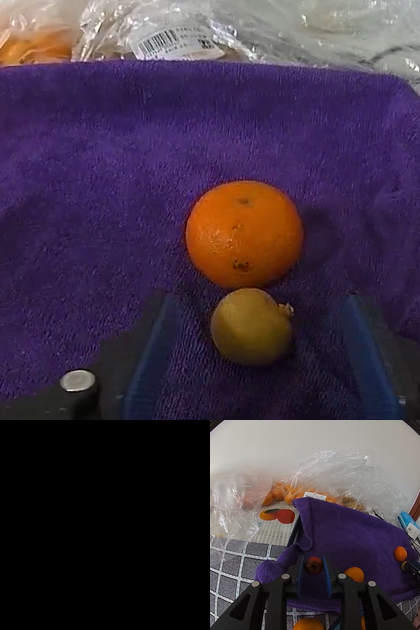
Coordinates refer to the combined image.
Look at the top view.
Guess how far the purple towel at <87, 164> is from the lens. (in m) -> The camera is 0.207 m from the purple towel at <87, 164>.
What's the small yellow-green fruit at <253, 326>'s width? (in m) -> About 0.026 m, judging by the image.
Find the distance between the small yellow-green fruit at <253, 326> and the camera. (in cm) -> Estimated at 12.2 cm.
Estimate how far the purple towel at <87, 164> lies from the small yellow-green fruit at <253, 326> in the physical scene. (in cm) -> Around 13.3 cm.
